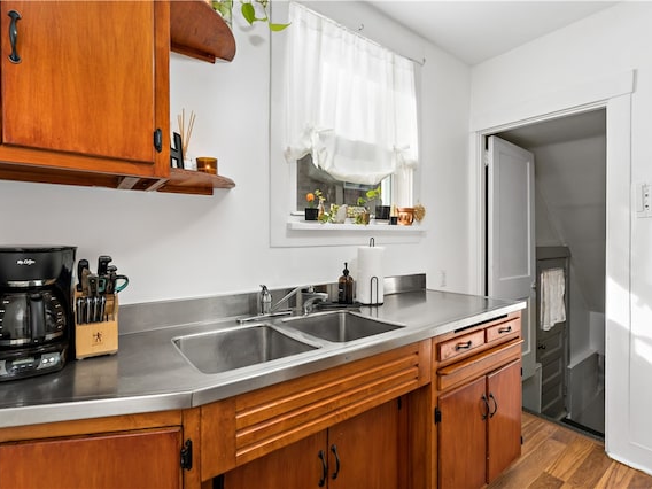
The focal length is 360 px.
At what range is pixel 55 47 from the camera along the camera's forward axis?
36.0 inches

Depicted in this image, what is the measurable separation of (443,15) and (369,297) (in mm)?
1803

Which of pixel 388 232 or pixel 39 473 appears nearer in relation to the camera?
pixel 39 473

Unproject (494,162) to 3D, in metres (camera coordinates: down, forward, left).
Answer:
(-0.63, 2.77, -1.29)

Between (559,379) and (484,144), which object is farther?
(559,379)

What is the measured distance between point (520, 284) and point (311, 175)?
212 centimetres

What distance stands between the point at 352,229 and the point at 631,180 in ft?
5.26

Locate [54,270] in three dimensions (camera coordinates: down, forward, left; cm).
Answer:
(7, 97, 73)

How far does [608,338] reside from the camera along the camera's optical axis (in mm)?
2131

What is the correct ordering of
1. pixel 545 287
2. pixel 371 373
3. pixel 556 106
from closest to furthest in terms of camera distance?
pixel 371 373, pixel 556 106, pixel 545 287

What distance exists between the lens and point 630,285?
204cm

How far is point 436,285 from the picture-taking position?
255cm

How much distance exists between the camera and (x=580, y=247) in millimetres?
3704

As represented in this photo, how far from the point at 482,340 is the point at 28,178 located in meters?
1.89

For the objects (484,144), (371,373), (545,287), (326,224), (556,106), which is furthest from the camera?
(545,287)

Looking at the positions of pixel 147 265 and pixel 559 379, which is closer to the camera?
pixel 147 265

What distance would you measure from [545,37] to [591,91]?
21.4 inches

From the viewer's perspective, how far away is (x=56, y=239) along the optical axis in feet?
4.05

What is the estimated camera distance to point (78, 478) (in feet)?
2.58

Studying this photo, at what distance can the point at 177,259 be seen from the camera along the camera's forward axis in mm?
1473

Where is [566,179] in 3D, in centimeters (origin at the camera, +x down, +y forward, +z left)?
(-62, 342, -229)

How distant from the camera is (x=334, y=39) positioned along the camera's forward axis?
78.5 inches

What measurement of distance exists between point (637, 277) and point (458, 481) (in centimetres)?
152
